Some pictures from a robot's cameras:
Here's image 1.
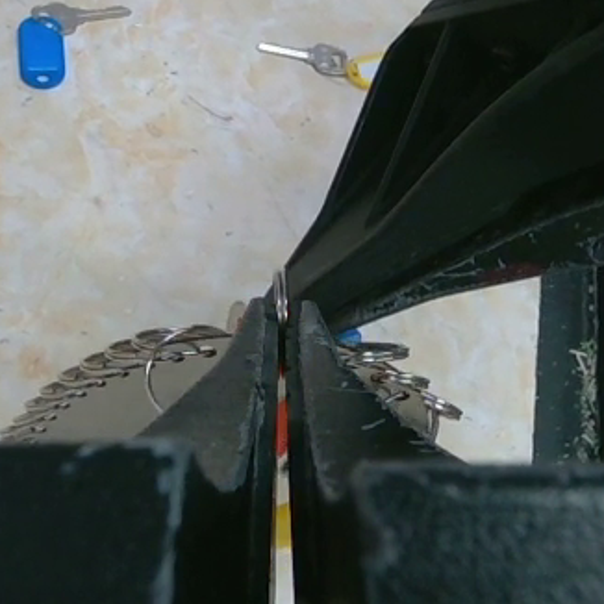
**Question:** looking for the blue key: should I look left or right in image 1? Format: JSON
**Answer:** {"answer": "left"}

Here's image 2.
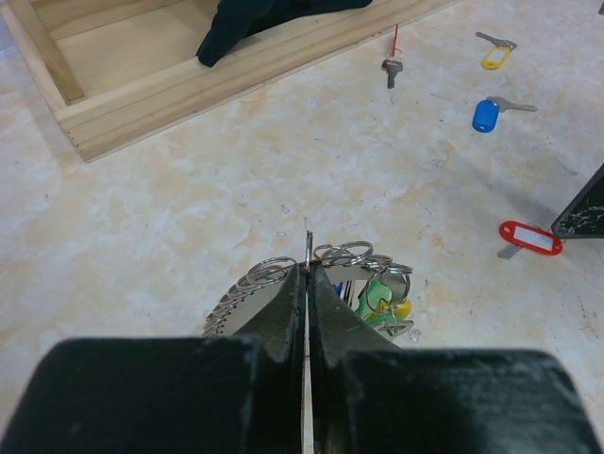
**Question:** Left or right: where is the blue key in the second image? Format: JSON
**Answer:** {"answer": "right"}

